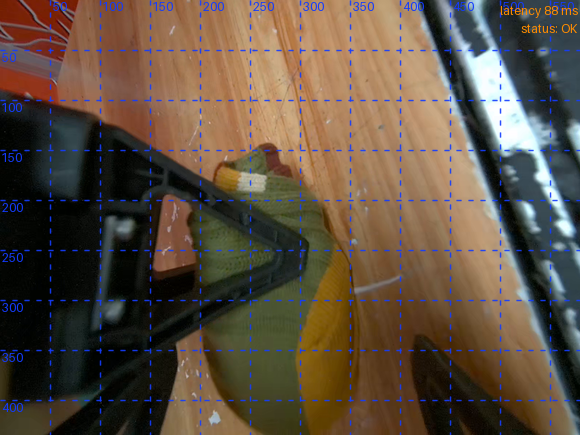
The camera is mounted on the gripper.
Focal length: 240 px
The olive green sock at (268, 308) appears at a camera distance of 0.101 m.
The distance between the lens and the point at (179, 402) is 0.260 m.
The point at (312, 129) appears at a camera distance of 0.135 m.
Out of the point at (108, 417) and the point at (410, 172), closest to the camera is the point at (108, 417).
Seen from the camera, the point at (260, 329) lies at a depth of 0.099 m.
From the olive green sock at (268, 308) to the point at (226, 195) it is 0.046 m.
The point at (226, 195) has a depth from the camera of 0.086 m.
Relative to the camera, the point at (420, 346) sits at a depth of 0.089 m.
